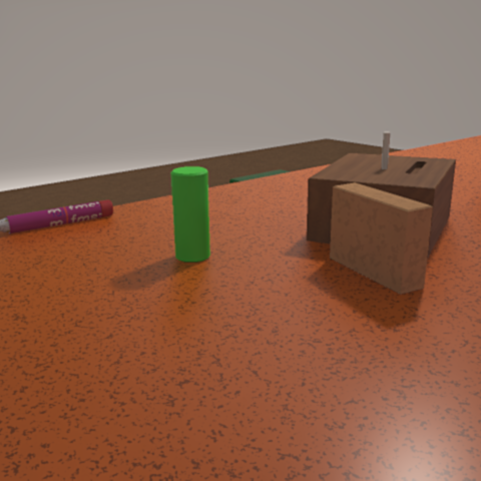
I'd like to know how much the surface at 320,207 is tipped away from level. roughly 90°
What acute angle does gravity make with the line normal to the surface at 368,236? roughly 90°
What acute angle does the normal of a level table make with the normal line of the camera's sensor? roughly 71°
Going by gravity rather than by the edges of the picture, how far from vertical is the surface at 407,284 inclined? roughly 0°
